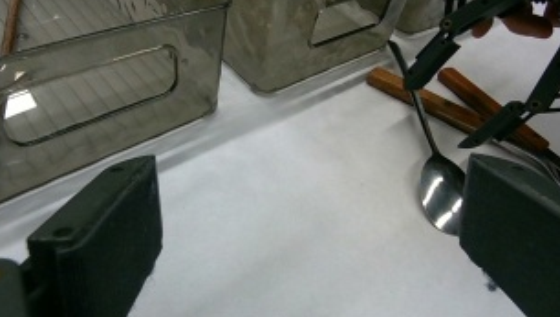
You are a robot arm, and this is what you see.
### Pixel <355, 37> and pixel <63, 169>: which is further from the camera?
pixel <355, 37>

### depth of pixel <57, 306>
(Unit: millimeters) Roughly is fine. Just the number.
65

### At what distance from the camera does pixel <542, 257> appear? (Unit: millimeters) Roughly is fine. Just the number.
74

